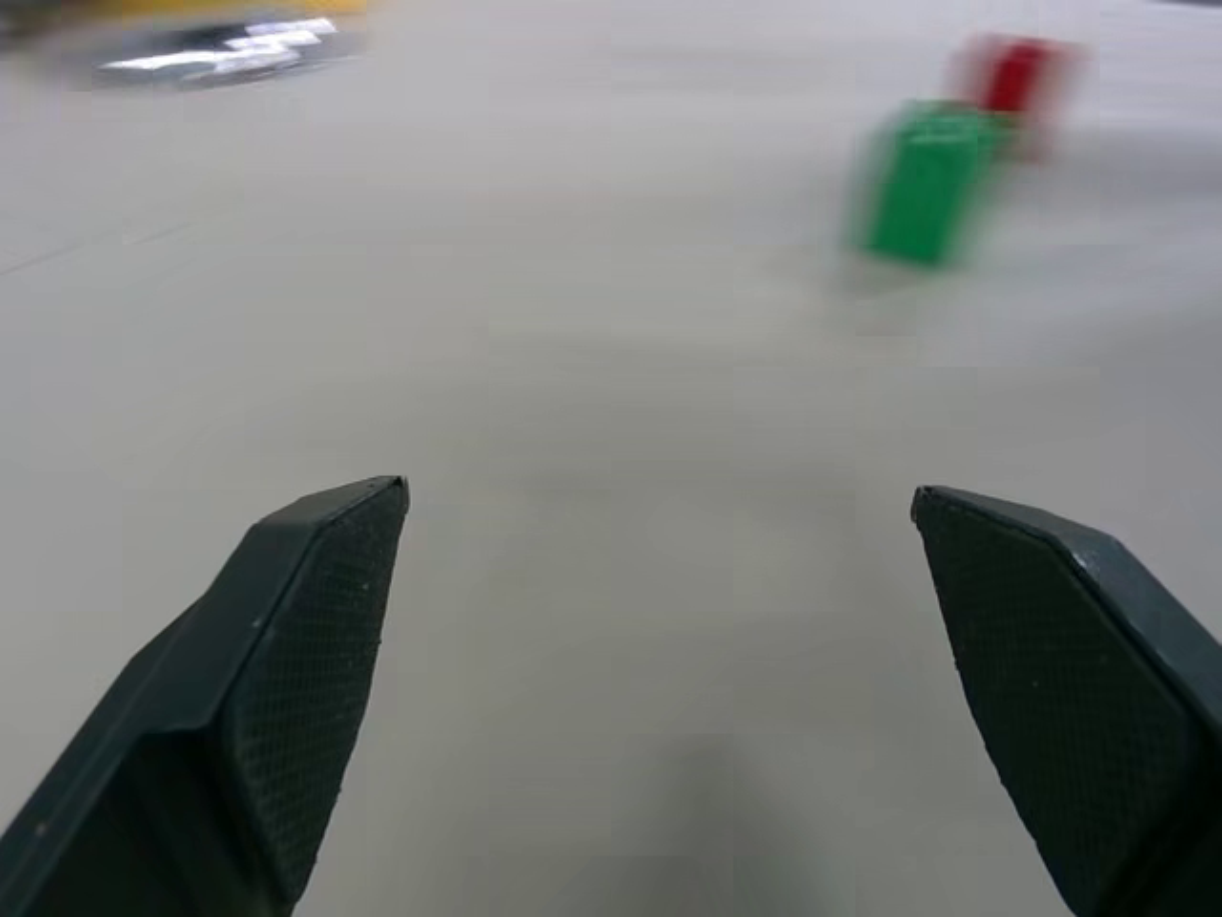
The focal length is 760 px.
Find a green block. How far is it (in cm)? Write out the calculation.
Location: (944, 148)
Opposite edges: (881, 159), (973, 202)
Size in the image = √((973 − 881)² + (202 − 159)²) = 102 px
Real size ≈ 3.2 cm
Distance from the camera = focal length × real size ÷ size in the image = 760 × 3.2 ÷ 102 = 23.8 cm
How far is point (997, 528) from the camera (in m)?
0.083
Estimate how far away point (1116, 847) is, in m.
0.063
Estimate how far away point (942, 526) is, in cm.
9.6
